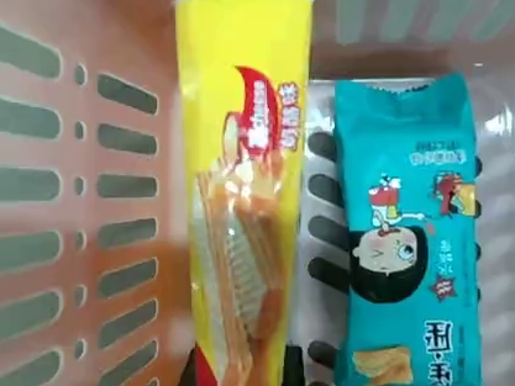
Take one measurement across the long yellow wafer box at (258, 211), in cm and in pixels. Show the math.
Physical size ≈ 2.6 cm
Edge pixels: (189, 211), (298, 211)
Size in pixels = 298 - 189 = 109 px
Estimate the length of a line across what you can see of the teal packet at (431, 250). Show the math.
Physical size ≈ 4.4 cm
Edge pixels: (350, 250), (476, 250)
Size in pixels = 476 - 350 = 126 px
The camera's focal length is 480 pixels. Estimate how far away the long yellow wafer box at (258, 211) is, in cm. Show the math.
Distance from the camera = focal length * physical size / size in pixels = 480 * 2.6 / 109 = 11.4 cm
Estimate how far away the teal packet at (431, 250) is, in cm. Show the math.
Distance from the camera = focal length * physical size / size in pixels = 480 * 4.4 / 126 = 16.8 cm
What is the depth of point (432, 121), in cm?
17.3
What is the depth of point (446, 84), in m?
0.181
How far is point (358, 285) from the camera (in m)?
0.171
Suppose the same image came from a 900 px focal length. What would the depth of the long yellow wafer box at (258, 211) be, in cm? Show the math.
Distance from the camera = focal length * physical size / size in pixels = 900 * 2.6 / 109 = 21.5 cm
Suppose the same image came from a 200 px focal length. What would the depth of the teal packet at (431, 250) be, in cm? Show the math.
Distance from the camera = focal length * physical size / size in pixels = 200 * 4.4 / 126 = 7.0 cm
